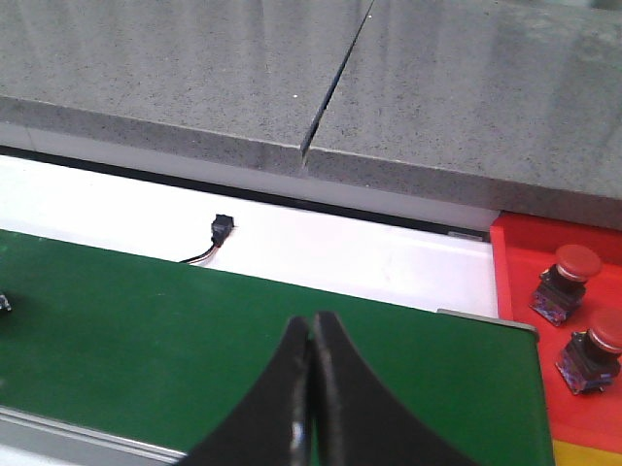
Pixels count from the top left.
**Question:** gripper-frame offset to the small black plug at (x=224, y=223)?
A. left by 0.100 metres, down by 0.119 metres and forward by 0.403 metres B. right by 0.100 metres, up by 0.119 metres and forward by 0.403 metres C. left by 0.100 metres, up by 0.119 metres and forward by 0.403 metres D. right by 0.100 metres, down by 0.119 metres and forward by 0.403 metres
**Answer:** A

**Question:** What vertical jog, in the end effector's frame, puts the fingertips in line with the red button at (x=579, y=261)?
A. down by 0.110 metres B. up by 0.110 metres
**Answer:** A

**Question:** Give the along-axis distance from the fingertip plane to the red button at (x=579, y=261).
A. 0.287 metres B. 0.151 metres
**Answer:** A

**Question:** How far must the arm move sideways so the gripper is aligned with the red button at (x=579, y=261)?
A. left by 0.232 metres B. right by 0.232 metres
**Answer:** B

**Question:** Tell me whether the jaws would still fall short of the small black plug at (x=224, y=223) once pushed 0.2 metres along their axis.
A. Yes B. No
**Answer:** A

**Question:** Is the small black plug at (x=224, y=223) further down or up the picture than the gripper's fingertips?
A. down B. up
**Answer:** B

